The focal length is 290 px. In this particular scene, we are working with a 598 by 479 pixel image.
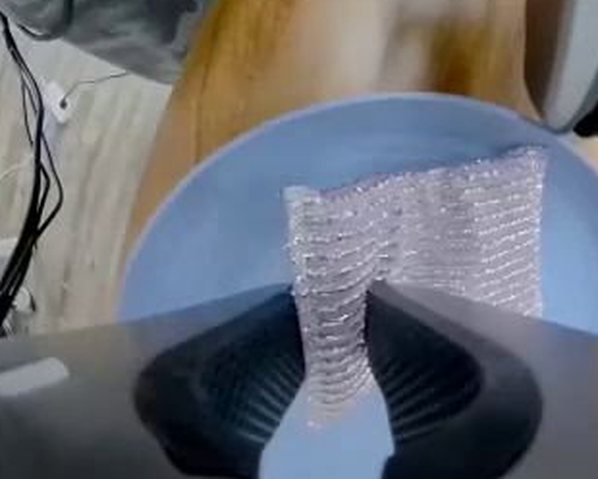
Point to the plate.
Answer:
(207, 225)

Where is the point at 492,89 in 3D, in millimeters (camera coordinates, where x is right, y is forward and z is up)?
(95, 109, 68)

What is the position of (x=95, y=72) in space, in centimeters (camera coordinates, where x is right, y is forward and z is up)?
(-101.0, 111.0, 70.7)

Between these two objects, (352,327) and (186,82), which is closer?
(352,327)

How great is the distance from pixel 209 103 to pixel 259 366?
116mm

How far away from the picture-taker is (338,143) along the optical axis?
0.111 metres

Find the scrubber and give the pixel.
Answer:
(438, 221)

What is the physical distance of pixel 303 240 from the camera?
94 millimetres

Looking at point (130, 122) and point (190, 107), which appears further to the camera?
point (130, 122)

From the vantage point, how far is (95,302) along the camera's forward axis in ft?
4.054

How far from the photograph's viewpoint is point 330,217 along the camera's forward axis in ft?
0.320

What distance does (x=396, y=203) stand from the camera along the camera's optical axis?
0.360 feet

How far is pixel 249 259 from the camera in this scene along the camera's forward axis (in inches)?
5.61

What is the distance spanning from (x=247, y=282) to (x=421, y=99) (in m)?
0.113

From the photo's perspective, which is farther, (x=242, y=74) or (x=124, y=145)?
(x=124, y=145)

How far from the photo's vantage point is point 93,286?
122.5 centimetres

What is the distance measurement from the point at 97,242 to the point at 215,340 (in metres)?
1.398

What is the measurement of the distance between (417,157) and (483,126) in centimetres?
3.0

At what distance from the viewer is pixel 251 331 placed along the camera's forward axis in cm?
8.6
